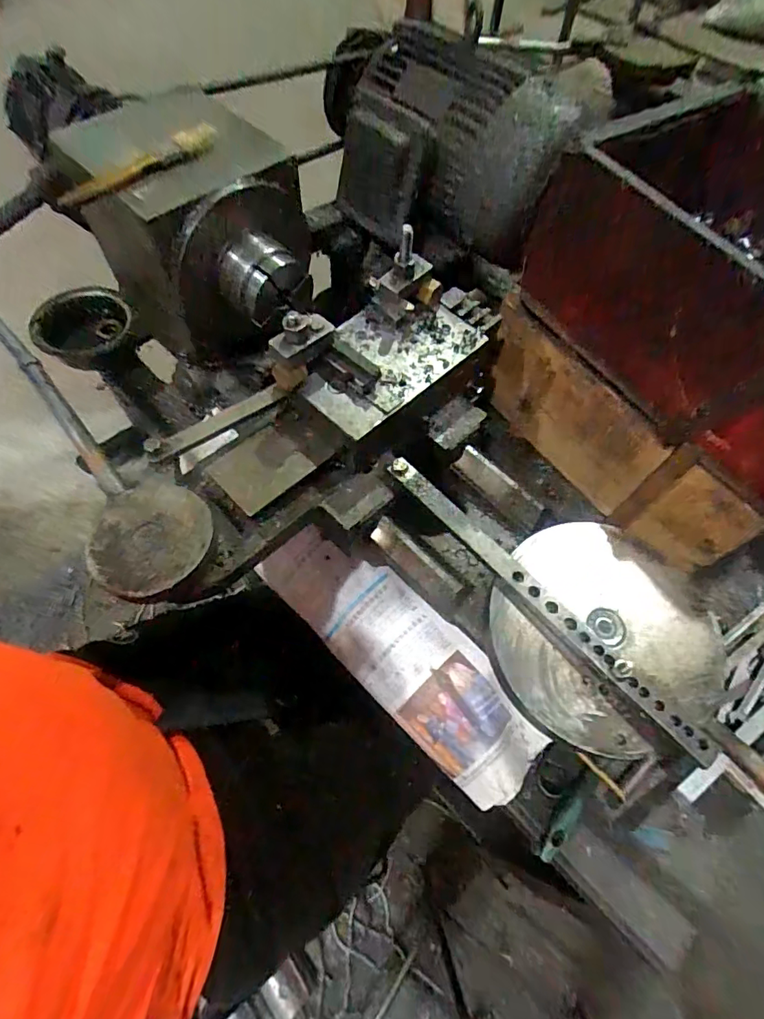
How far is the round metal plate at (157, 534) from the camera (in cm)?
41.0
